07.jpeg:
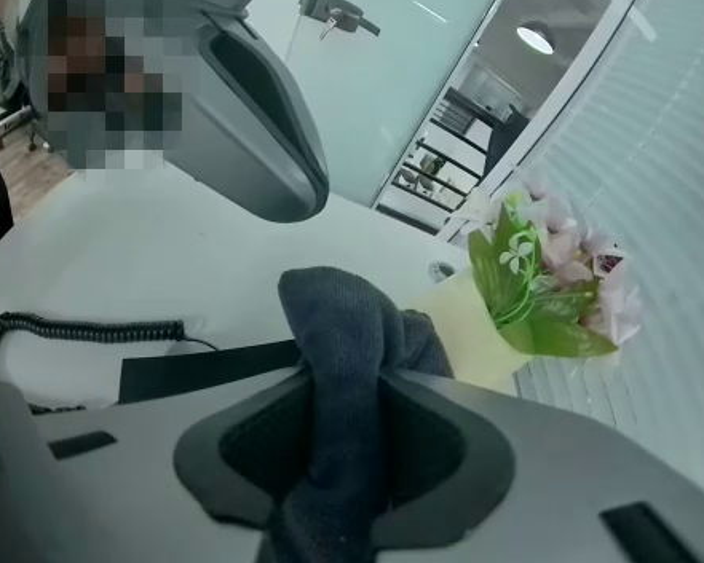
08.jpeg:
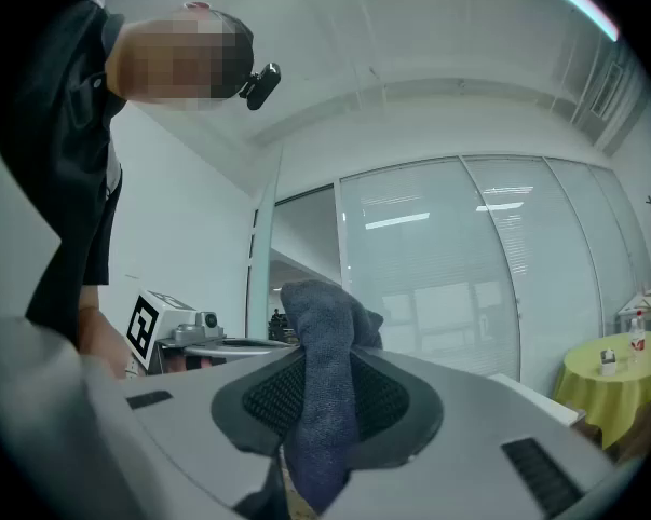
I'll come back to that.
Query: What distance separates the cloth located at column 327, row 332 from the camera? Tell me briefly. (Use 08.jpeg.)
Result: I'd estimate 0.09 metres.
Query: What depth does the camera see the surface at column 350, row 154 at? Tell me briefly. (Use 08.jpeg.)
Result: Approximately 1.39 metres.
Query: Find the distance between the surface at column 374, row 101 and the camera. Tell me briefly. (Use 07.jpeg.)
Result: Somewhere near 1.05 metres.
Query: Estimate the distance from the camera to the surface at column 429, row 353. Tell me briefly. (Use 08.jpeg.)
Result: The surface at column 429, row 353 sits about 0.76 metres away.
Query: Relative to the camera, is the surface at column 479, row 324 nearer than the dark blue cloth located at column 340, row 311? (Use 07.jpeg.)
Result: nope
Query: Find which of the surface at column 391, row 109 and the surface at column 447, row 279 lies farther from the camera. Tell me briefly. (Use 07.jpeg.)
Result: The surface at column 391, row 109 is the farther one.
